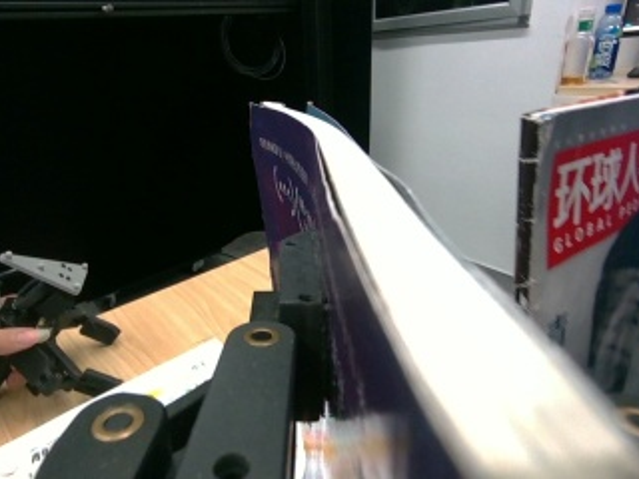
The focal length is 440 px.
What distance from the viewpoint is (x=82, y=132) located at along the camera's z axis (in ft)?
4.104

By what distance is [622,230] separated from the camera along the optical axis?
0.758ft

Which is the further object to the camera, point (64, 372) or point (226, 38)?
point (226, 38)

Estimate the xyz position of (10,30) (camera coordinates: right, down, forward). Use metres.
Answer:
(-0.785, -0.531, 1.045)

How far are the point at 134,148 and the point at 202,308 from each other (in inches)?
40.04

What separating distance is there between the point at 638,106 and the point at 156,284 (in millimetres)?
1677

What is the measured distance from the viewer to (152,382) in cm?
40.3

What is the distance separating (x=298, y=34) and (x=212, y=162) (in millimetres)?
560

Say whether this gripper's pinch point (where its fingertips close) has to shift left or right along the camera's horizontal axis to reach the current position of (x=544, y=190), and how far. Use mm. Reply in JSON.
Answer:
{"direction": "right", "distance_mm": 85}

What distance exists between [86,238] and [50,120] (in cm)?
38.9

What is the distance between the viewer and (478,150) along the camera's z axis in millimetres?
1569

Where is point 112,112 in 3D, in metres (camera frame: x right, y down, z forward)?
(-0.638, -0.391, 1.293)

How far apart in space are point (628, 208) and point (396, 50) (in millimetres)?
1606

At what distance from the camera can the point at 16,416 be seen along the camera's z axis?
40.0 centimetres

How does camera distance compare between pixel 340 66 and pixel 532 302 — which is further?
pixel 340 66

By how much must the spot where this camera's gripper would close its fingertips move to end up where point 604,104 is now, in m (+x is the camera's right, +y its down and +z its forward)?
(0.120, -0.064, 0.080)

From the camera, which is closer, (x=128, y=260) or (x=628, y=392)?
(x=628, y=392)

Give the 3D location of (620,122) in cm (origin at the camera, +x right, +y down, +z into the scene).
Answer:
(13.7, -5.4, 20.6)

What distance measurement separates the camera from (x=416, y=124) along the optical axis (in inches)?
67.39

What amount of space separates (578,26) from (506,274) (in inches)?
31.13

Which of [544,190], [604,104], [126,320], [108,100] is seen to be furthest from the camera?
[108,100]

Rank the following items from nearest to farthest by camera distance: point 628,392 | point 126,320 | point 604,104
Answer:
point 604,104, point 628,392, point 126,320

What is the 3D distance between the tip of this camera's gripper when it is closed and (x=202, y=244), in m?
1.684

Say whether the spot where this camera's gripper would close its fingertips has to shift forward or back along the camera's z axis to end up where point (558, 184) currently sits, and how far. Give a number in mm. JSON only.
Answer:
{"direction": "forward", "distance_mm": 67}

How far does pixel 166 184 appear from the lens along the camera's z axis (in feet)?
4.962

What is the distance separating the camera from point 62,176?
49.41 inches

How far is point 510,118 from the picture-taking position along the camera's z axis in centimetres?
145.7
